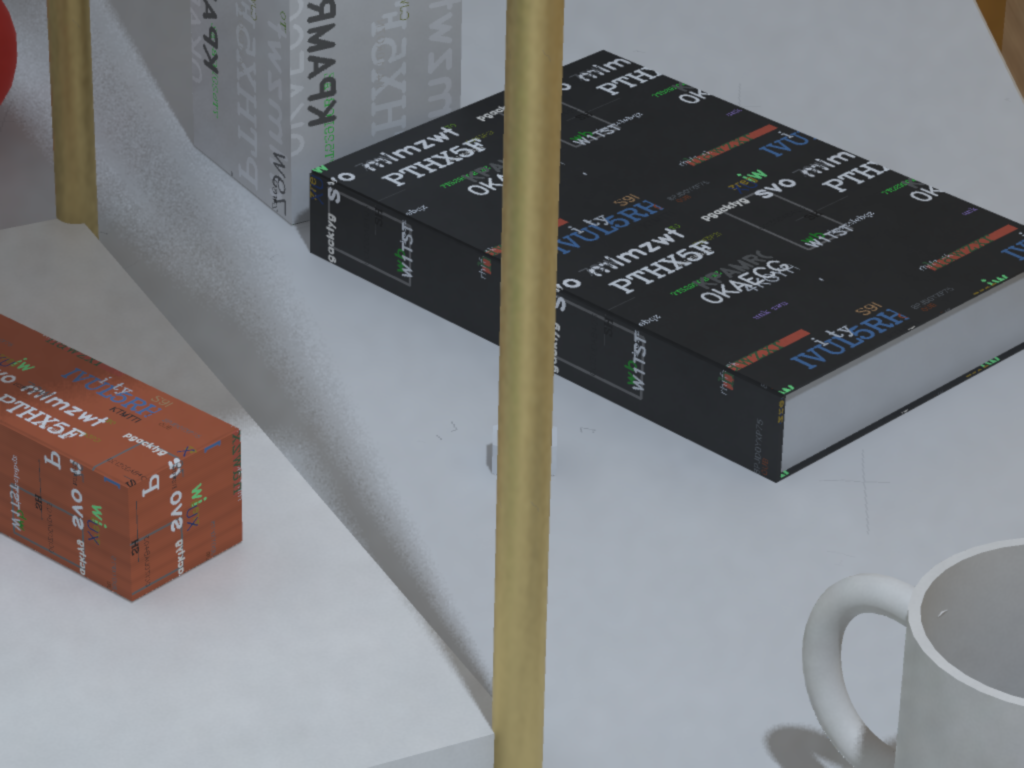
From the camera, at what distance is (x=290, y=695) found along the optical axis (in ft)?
3.257

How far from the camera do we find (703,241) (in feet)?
3.909

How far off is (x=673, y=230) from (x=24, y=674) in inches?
11.71

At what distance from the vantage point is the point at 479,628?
104.9 cm

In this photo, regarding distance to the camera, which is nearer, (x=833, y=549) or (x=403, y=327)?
(x=833, y=549)

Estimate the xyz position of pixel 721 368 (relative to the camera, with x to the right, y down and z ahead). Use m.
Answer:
(0.063, -0.005, 1.122)

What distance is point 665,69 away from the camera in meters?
1.377

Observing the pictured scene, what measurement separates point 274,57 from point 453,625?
26.7 centimetres

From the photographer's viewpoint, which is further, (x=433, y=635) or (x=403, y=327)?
(x=403, y=327)

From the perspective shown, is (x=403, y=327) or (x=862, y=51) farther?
(x=862, y=51)

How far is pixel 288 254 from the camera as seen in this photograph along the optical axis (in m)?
1.244

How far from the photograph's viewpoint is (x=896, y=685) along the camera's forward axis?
1028 millimetres

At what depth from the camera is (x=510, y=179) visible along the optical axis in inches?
35.35

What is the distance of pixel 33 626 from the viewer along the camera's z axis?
1.019m

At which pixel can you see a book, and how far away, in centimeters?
(696, 262), 117.9 centimeters

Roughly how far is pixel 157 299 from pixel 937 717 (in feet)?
1.327

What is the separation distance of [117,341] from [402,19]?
16.4 cm

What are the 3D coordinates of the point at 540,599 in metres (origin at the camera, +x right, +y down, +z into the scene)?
(0.007, 0.055, 0.957)
